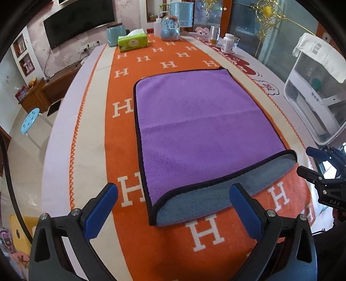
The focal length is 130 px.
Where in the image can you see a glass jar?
(214,34)

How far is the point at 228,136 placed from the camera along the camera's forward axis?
0.227m

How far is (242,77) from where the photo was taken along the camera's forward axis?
353 mm

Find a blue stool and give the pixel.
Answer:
(30, 121)

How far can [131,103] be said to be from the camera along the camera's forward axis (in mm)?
273

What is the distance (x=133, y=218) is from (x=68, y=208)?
0.122 m

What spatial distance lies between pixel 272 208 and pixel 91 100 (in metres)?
0.456

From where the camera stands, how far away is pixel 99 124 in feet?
0.799

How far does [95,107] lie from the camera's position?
270 mm

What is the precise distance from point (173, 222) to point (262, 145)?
0.213 m

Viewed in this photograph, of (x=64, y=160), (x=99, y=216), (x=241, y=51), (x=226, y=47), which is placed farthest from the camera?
(x=241, y=51)

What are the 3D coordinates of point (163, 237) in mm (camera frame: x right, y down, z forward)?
(-11, 121, 149)

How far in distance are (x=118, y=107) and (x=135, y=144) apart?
0.107 meters

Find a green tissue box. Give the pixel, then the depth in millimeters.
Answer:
(132, 43), 443 millimeters

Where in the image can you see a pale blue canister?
[115, 35]

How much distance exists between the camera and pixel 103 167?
198 mm

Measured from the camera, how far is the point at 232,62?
1.363 feet

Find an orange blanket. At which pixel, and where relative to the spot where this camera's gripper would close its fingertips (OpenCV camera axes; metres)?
(173,248), offset (0.001, 0.102, 0.009)

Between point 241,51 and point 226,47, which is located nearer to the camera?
point 226,47

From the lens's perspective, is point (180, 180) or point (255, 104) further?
point (255, 104)

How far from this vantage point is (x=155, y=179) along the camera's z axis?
186 millimetres

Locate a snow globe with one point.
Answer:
(170, 29)

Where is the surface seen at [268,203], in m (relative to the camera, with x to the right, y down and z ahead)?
(0.163, 0.095, 0.166)
